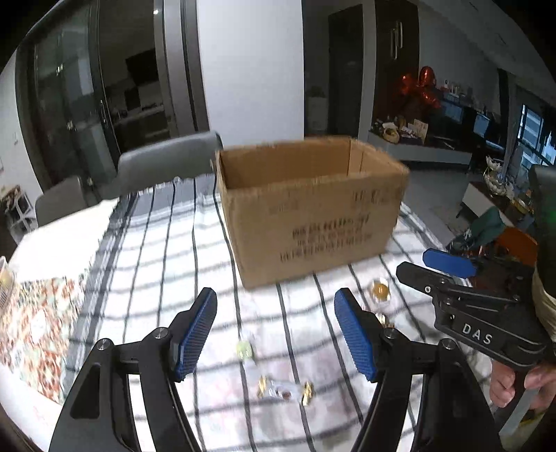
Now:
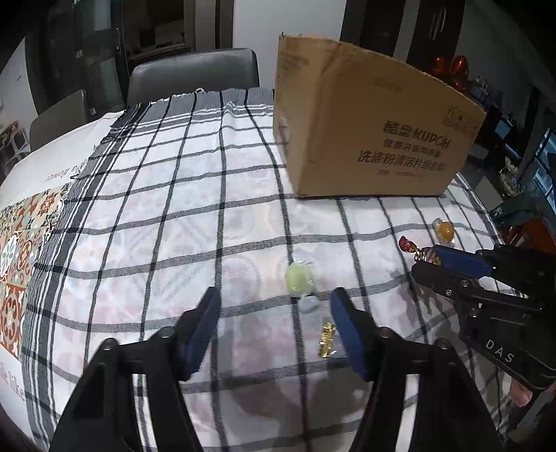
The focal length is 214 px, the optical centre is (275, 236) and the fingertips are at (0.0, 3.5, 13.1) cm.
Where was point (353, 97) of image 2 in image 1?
[258, 226]
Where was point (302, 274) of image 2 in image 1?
[245, 346]
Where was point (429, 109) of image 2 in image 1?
[332, 205]
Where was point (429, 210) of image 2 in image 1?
[366, 273]
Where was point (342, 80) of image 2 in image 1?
[243, 219]
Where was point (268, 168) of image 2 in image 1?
[227, 264]
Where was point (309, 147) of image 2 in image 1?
[240, 260]
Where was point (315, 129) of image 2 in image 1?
[238, 252]
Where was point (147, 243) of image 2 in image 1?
[150, 327]
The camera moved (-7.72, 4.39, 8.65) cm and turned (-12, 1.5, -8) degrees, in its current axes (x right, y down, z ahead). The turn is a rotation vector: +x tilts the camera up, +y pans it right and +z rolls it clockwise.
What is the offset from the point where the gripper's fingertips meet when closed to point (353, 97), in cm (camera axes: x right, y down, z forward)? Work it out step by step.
Same point in image 1: (258, 226)
Lens distortion: too large to triangulate
Estimated depth: about 12.7 cm
Right of the camera: about 5.9 cm
Down from the camera: about -10.4 cm
Offset = (right, down, depth) - fingertips = (5.9, -10.4, 12.7) - (0.0, 3.5, 13.1) = (5.9, -13.9, -0.4) cm
Between the fingers? no
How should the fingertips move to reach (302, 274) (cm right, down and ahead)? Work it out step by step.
Same point in image 1: (245, 346)
Lens distortion: too large to triangulate
Estimated depth: about 16.1 cm
Right of the camera = (x - centre x) * depth / focal length = (302 - 275) * 16.1 / 214 = 2.0 cm
Down from the camera = (y - centre y) * depth / focal length = (274 - 236) * 16.1 / 214 = 2.9 cm
Offset = (right, down, depth) - fingertips = (2.0, 2.9, 16.1) - (0.0, 3.5, 13.1) = (2.0, -0.6, 3.0) cm
Between the fingers? no
